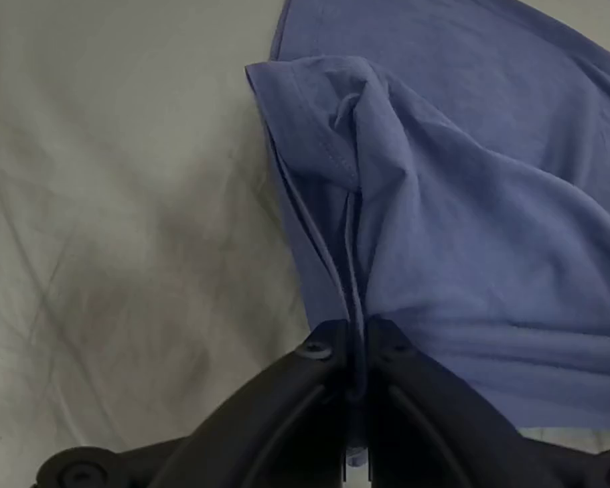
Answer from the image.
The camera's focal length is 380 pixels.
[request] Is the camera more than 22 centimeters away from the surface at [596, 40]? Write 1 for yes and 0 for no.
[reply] 1
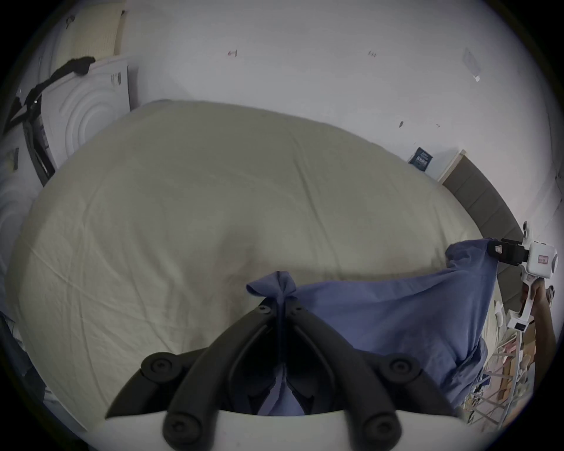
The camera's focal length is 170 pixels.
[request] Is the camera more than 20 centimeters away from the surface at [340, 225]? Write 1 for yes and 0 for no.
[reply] 1
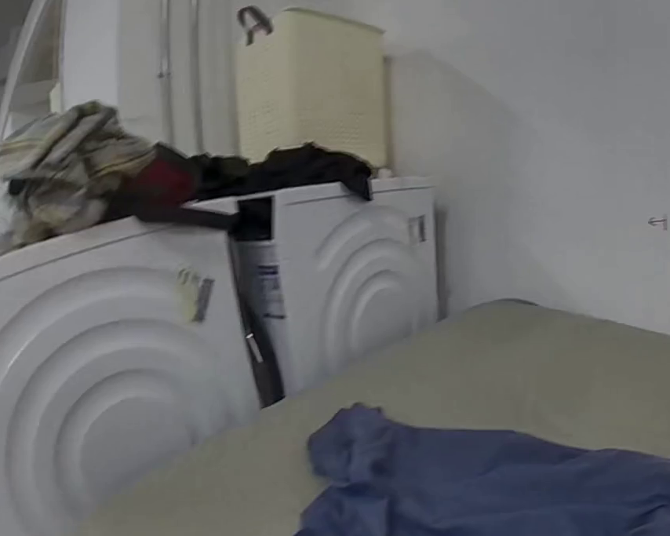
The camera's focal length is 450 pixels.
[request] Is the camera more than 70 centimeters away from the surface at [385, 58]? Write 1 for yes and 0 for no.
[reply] 1
